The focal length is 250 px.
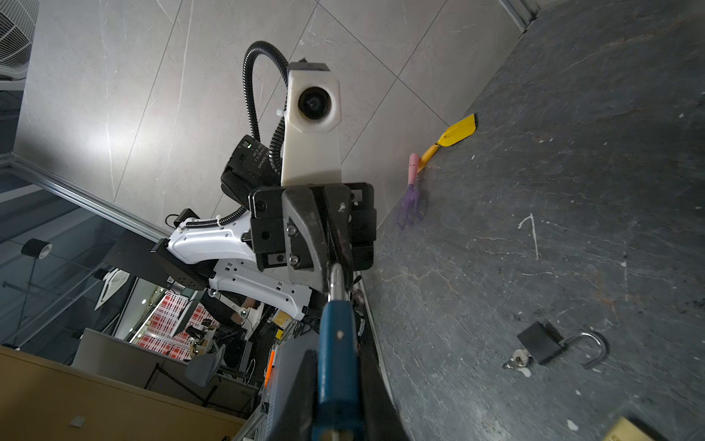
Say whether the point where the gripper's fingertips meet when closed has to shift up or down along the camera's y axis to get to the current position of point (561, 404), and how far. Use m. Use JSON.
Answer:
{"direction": "down", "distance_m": 0.114}

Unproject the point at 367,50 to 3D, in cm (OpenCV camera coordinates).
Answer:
(7.7, -40.9, 63.0)

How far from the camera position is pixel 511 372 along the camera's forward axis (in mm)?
282

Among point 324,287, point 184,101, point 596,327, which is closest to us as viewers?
point 324,287

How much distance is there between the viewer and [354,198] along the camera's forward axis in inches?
7.91

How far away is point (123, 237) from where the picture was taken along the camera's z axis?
78.5cm

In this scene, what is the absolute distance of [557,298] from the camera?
0.911 ft

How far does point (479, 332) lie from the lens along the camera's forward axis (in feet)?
1.09

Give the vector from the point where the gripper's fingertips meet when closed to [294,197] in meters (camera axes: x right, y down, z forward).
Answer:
(-0.028, -0.066, 0.073)

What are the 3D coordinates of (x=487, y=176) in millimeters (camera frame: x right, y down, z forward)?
(280, -78, 455)

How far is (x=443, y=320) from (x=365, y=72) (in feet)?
1.91

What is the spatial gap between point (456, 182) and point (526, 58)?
28.2 cm

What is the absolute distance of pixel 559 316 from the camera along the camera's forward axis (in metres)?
0.27

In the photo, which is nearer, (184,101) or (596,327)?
(596,327)

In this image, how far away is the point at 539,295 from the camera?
295 millimetres

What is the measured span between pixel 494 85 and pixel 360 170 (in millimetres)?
376

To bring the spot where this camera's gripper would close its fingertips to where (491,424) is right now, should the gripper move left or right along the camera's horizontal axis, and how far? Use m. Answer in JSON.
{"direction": "right", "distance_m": 0.175}

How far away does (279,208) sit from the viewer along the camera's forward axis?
0.598ft

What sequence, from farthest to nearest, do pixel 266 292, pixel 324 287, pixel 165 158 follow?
pixel 165 158
pixel 266 292
pixel 324 287

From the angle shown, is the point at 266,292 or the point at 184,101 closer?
the point at 266,292

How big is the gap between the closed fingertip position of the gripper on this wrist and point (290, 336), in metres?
0.89

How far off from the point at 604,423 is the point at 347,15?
0.77 meters

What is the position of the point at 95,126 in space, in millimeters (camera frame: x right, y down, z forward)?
(-628, -231, 641)

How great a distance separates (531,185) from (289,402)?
0.45 meters

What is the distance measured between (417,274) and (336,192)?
379 millimetres

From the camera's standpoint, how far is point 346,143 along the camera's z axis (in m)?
0.71

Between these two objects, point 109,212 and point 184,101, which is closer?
point 184,101
